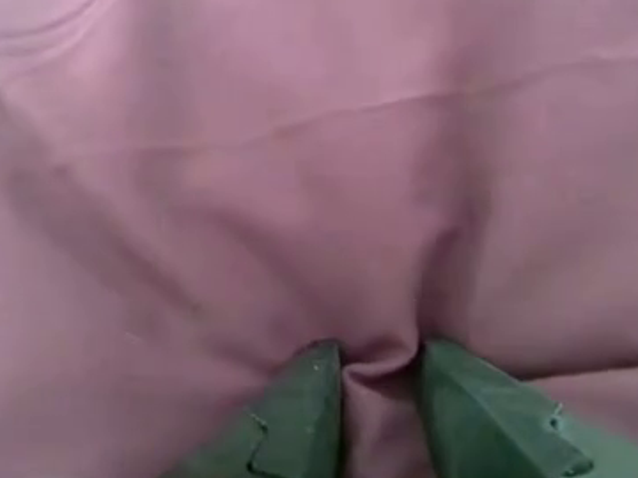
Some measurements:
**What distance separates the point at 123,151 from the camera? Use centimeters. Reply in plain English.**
Looks like 13.4 cm.

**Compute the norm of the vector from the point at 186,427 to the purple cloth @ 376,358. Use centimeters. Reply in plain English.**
About 4.0 cm, straight-line.

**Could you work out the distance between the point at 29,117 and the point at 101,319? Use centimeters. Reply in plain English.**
Around 5.5 cm, point to point.

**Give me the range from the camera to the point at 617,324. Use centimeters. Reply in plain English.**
10.8 cm, roughly.

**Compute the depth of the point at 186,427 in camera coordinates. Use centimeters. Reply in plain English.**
Depth: 11.4 cm.

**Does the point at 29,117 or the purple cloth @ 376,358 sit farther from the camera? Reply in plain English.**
Farther: the point at 29,117

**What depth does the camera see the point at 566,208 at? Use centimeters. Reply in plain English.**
About 11.5 cm from the camera.

